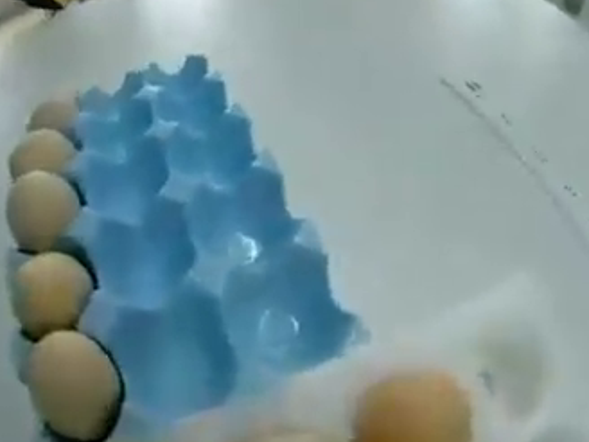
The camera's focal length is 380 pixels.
Query: I'm wondering how far the blue egg tray at 191,266 is from point 227,106.
[A] 3 inches [B] 7 inches [C] 5 inches
Result: C
Query: What is the Euclidean distance between the white tray at 550,432 and point 537,326?
Result: 2 inches.
Query: Depth of point 537,326 minus depth of the white tray at 550,432?
Result: 1 inch.
